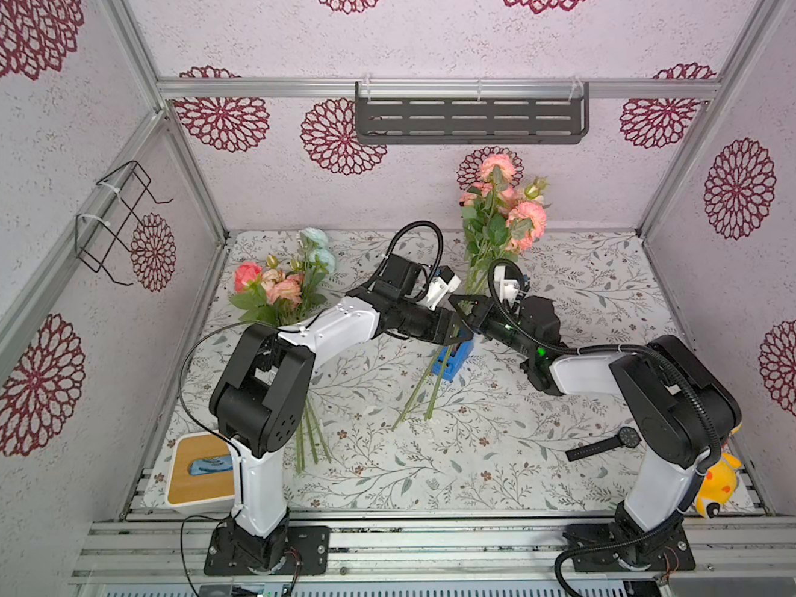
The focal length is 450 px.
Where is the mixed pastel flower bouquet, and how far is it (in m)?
(287, 289), 1.009 m
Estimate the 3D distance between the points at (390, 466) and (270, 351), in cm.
42.0
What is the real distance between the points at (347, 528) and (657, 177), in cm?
108.3
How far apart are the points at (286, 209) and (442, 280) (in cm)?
58.5
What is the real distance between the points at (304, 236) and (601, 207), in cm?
80.0
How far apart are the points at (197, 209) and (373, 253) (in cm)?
47.1
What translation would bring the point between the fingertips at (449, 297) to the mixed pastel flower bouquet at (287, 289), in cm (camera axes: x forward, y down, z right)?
10.3, -1.2, -35.7
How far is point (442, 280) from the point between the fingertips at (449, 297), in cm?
7.4
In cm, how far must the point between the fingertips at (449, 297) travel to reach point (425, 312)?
10.3
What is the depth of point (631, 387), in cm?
52.6
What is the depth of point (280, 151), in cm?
108.6
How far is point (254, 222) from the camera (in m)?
1.25
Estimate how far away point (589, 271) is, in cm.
115.6
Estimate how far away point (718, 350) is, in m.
0.99
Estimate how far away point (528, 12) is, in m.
0.85
